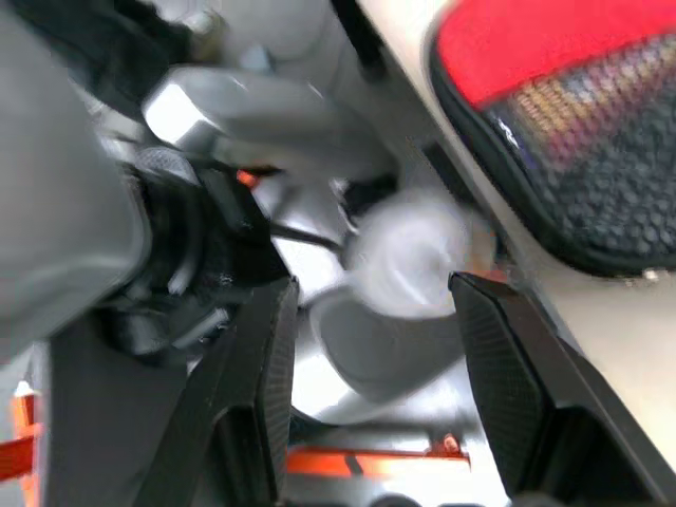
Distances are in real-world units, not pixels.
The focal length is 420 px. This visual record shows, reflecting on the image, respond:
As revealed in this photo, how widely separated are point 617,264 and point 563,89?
2.41 inches

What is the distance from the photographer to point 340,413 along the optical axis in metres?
0.29

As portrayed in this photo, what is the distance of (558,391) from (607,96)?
11.7 cm

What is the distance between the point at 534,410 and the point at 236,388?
0.05m

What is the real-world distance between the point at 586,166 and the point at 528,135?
0.02 m

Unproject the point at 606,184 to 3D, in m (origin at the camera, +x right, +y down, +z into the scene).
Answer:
(0.092, -0.023, 0.138)

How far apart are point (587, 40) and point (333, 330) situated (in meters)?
0.21

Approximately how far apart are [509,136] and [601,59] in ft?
0.12

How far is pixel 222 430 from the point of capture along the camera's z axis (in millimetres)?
61

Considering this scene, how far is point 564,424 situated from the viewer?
0.06 meters

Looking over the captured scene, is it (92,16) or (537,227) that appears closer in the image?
(537,227)

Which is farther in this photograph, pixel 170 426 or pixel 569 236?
pixel 569 236

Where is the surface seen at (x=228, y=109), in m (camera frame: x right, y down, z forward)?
(-0.095, -0.132, 0.380)

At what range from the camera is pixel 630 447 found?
0.188 ft

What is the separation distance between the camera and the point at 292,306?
9.8cm

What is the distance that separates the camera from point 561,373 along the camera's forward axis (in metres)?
0.06

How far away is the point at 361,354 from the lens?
0.29m

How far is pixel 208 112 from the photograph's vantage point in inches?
14.46

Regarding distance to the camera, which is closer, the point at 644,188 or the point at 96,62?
the point at 644,188

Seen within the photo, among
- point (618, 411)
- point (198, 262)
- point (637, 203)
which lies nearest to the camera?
point (618, 411)

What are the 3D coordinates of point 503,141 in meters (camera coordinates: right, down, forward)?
(0.061, -0.040, 0.147)

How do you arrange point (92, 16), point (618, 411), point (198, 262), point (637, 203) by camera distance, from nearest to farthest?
point (618, 411)
point (637, 203)
point (198, 262)
point (92, 16)

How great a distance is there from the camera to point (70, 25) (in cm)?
82.2
